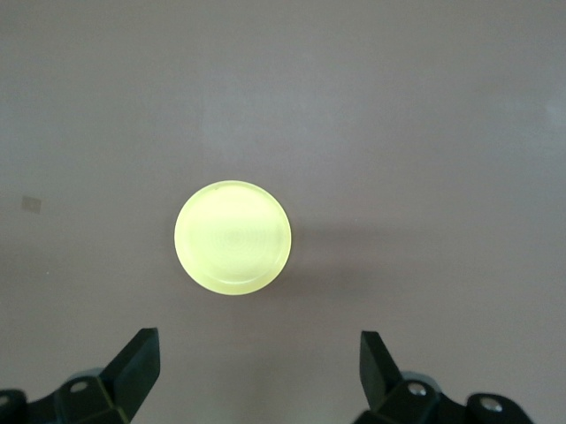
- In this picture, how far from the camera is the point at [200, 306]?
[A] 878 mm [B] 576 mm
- [B]
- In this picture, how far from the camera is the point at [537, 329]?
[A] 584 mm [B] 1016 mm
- [A]
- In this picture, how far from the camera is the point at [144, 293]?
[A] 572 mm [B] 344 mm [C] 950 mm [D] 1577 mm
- [A]
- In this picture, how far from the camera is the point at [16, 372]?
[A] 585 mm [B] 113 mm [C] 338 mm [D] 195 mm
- [A]
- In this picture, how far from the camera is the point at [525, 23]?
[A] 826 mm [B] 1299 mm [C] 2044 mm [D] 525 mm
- [D]
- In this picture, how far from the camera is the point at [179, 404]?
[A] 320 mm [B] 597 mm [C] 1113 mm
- [B]
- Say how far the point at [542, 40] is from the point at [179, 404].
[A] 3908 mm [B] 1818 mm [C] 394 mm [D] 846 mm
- [D]
